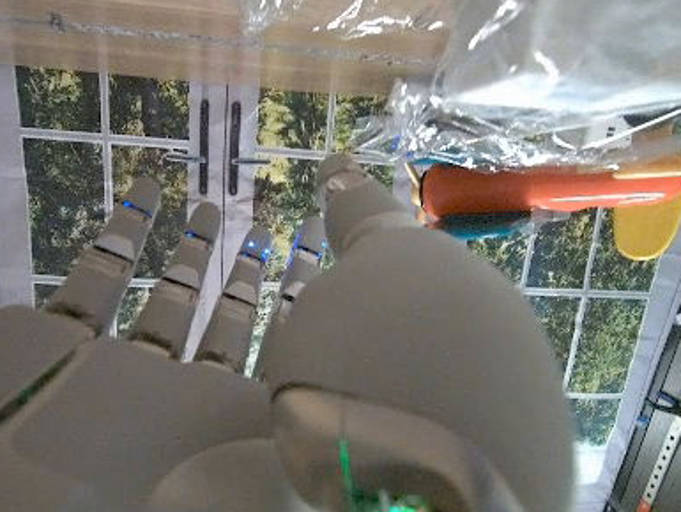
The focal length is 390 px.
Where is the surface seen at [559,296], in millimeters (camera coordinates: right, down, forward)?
(403, 73, 826)

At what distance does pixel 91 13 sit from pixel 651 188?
494 millimetres

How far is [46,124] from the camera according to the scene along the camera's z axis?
1.632ft

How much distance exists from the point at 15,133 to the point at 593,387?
43.98 inches

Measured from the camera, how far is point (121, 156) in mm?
535

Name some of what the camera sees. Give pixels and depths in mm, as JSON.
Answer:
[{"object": "plane", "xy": [545, 193], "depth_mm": 459}, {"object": "plastic wrap", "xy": [549, 25], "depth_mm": 105}]

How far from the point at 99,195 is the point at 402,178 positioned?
1.567 ft

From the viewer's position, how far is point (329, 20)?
254mm

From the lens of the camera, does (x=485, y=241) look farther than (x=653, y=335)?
No

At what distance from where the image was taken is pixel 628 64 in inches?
4.29

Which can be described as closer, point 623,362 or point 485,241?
point 485,241

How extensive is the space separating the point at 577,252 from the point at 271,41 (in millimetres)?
717

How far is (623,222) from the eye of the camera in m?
0.449

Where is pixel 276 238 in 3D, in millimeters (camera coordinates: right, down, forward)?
(-107, -26, 630)

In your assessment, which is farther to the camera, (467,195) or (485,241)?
(485,241)

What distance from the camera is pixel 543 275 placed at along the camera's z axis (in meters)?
0.807

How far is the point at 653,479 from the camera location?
195.3 centimetres

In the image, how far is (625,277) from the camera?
0.856 metres
